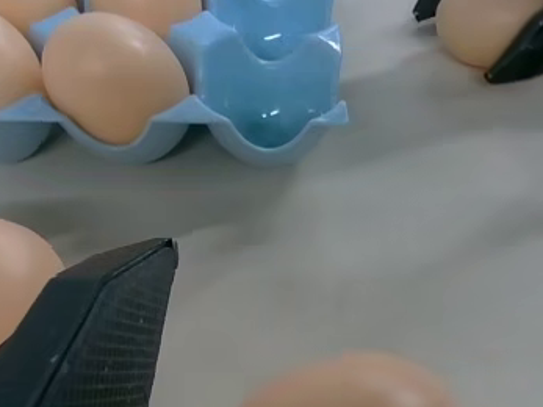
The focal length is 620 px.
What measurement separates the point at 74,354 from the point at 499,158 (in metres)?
0.181

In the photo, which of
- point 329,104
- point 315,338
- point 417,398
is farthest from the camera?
point 329,104

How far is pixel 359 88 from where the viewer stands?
0.251 metres

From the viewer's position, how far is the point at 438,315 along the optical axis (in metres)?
0.163

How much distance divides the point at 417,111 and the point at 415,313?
10.0cm

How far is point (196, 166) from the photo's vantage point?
0.213 metres

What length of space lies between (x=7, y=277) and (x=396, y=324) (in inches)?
3.71

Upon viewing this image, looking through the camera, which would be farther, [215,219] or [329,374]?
[215,219]

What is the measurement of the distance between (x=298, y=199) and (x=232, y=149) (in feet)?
0.086

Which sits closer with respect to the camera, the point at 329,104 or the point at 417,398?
the point at 417,398

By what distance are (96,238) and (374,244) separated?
0.084 m

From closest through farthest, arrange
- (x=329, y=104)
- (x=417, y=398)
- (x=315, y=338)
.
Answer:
(x=417, y=398) → (x=315, y=338) → (x=329, y=104)

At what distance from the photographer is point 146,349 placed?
0.297 feet

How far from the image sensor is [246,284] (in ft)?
0.573

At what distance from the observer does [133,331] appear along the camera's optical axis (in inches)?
3.34

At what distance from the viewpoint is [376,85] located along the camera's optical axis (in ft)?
0.825

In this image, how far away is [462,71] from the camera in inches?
10.15

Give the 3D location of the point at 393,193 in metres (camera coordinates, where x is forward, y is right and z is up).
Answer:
(0.201, 0.040, 0.003)

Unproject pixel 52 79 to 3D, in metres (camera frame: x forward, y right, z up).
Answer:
(0.188, -0.063, 0.036)

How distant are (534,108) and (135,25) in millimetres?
152

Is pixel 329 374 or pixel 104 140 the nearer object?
pixel 329 374

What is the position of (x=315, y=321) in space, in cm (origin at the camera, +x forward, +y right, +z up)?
(16.3, 1.2, -3.1)

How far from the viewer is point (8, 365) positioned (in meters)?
0.066
